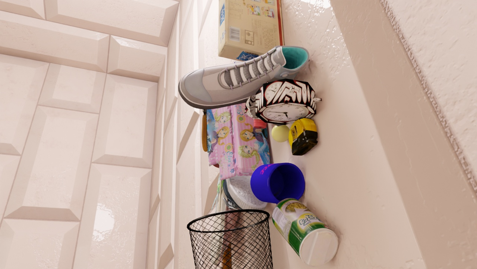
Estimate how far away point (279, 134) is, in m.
0.717
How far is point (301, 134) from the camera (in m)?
0.640
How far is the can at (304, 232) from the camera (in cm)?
58.3
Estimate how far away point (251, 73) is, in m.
0.643
